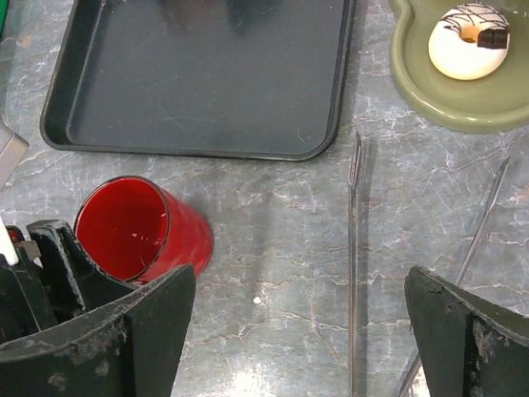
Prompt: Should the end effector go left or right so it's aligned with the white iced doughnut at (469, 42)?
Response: Right, I think.

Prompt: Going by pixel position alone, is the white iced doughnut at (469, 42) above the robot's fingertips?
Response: Yes.

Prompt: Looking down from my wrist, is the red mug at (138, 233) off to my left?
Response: Yes

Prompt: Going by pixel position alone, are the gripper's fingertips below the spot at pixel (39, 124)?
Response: Yes.

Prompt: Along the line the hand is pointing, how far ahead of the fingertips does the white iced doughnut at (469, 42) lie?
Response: 25.3 cm in the pointing direction.

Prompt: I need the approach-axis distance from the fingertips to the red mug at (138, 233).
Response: Approximately 15.1 cm.

